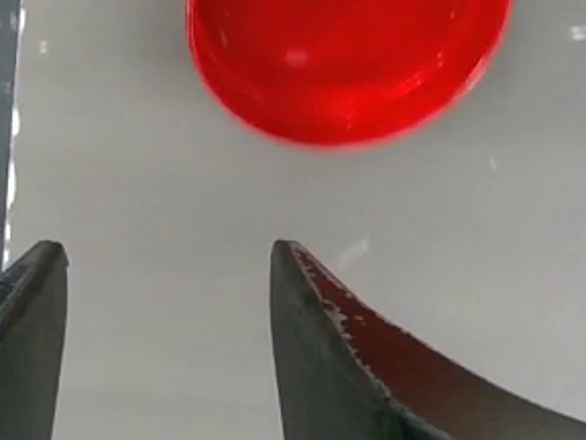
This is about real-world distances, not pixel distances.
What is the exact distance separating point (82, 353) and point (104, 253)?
41mm

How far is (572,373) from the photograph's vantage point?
26.5 cm

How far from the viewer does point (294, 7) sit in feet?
0.541

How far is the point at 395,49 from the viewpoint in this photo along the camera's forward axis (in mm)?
174

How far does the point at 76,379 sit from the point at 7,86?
0.336 feet

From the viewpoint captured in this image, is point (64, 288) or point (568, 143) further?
point (568, 143)

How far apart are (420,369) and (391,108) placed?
9.6cm

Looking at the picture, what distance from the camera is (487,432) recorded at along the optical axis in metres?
0.074

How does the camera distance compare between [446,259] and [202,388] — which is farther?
[202,388]

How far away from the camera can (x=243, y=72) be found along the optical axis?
0.170 meters

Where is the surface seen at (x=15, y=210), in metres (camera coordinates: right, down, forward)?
(-0.070, -0.002, 0.195)

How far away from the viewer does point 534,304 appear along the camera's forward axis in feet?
0.790

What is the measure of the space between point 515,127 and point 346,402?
129mm

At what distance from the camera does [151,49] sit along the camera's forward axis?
0.170m

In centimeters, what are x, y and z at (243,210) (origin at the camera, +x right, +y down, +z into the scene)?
(-1.3, -0.2, 20.4)

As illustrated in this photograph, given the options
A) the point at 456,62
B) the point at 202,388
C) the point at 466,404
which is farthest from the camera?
the point at 202,388

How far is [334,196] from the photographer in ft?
0.671

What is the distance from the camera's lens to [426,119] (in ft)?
0.588

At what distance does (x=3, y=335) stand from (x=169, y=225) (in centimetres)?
10.9

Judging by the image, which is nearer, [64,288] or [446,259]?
[64,288]

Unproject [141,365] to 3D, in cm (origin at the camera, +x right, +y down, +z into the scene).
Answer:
(-4.6, 4.3, 23.9)

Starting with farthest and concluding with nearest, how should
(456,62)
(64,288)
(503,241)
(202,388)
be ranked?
1. (202,388)
2. (503,241)
3. (456,62)
4. (64,288)

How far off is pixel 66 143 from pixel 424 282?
10.6 centimetres
